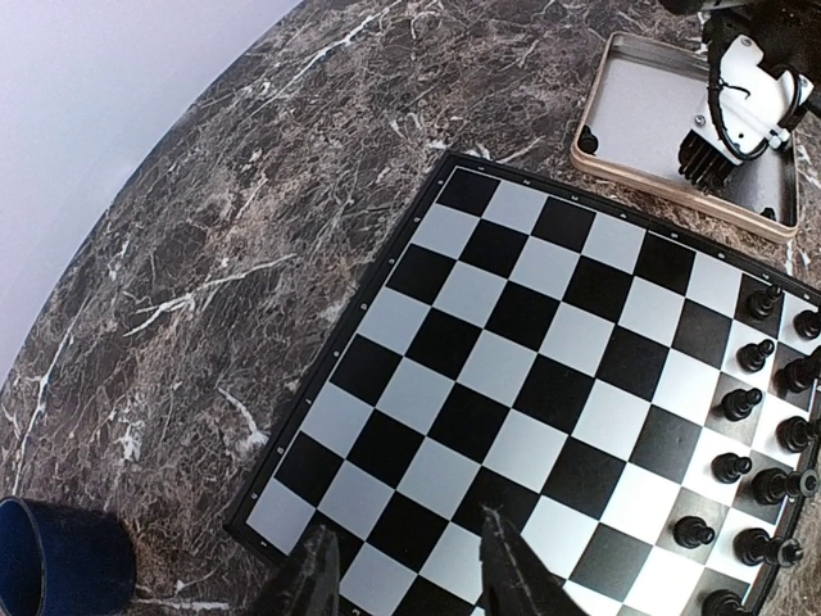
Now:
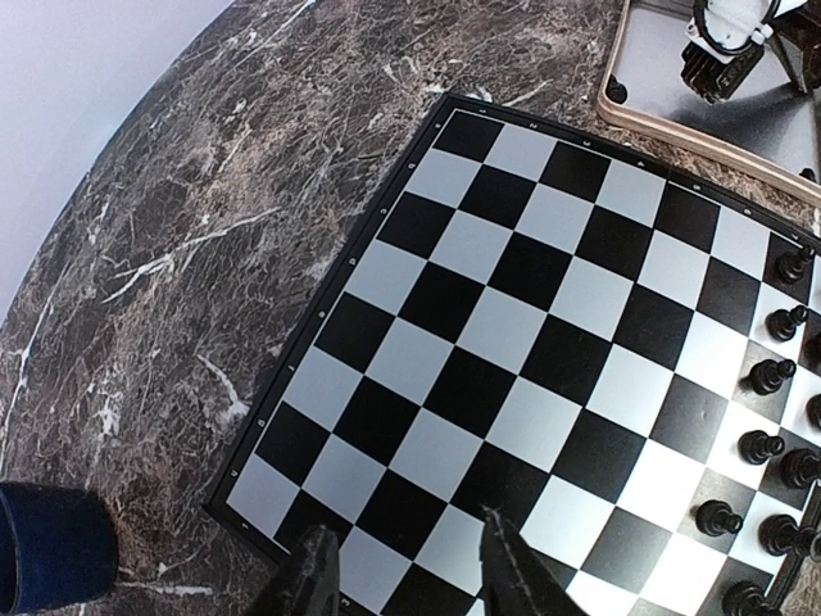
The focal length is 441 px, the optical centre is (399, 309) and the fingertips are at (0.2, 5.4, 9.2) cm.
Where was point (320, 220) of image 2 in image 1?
[333, 267]
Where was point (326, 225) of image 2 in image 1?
[339, 272]
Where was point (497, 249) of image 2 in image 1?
[493, 296]
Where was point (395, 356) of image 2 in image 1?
[403, 391]
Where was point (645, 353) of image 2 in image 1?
[625, 387]
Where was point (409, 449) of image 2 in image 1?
[415, 473]
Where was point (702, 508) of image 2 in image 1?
[679, 524]
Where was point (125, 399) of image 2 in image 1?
[146, 427]
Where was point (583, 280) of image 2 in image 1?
[570, 323]
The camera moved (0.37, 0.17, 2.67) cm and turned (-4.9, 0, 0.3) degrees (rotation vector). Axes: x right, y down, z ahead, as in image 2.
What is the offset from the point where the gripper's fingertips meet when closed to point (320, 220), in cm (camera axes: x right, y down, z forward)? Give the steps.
In image 1: (333, 267)
Lens distortion: too large to triangulate
Estimated depth ≈ 26.1 cm
Right of the camera ≈ -4.8 cm
Down from the camera ≈ -5.4 cm
From the fingertips = (right, down, depth) − fingertips = (-4.8, -5.4, 26.1) − (0.2, 5.4, 9.2) = (-5.0, -10.8, 16.9) cm
Would closing now pinch that exact spot? no
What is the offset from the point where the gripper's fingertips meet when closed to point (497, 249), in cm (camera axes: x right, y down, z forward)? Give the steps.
In image 1: (493, 296)
Lens distortion: small
Corrected for the turn = (493, 296) rotated by (4.9, 0, -0.3) degrees = (493, 258)
Shift in y = 258 − 249 = 9 px, too small to triangulate
Estimated depth ≈ 20.7 cm
Right of the camera = (x − centre x) × depth ÷ focal length = (497 − 399) × 20.7 ÷ 441 = 4.6 cm
Down from the camera = (y − centre y) × depth ÷ focal length = (249 − 309) × 20.7 ÷ 441 = -2.8 cm
From the fingertips = (right, down, depth) − fingertips = (4.6, -2.8, 20.7) − (0.2, 5.4, 9.2) = (4.4, -8.2, 11.5) cm
Would closing now pinch that exact spot? no
